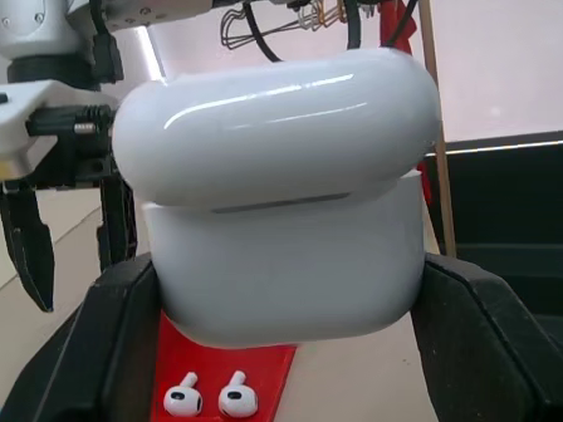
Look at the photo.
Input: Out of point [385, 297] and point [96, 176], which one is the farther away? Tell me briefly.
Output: Ranking point [385, 297] and point [96, 176] by depth, the farther comes out as point [96, 176].
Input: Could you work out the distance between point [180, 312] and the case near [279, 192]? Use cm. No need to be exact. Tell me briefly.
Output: The vector from point [180, 312] to the case near [279, 192] has a length of 3 centimetres.
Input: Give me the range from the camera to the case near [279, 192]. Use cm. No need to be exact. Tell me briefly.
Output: The depth of the case near [279, 192] is 8 centimetres.
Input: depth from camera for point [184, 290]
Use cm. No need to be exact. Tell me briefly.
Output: The estimated depth of point [184, 290] from the camera is 9 centimetres.
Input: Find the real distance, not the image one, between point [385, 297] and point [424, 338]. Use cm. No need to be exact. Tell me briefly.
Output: A string stretched from point [385, 297] to point [424, 338] would measure 1 centimetre.
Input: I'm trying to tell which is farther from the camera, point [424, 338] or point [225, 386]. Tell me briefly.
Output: Measured from the camera, the farther of point [424, 338] and point [225, 386] is point [225, 386].
